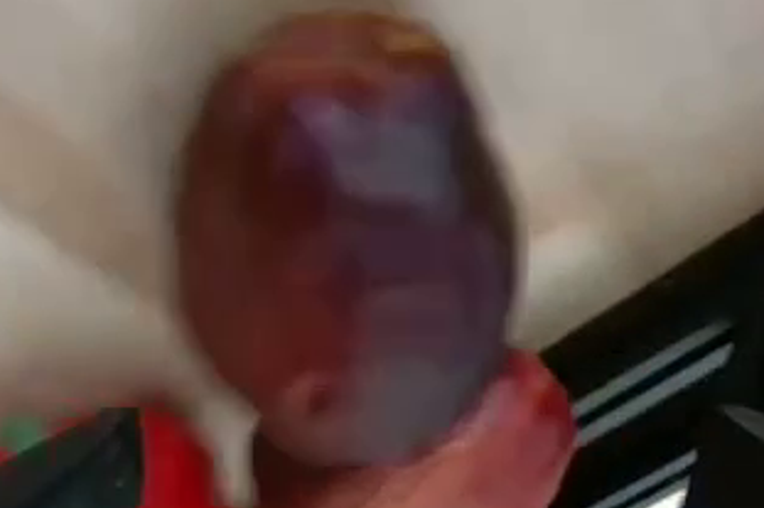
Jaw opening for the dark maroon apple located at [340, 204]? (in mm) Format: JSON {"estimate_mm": 57}
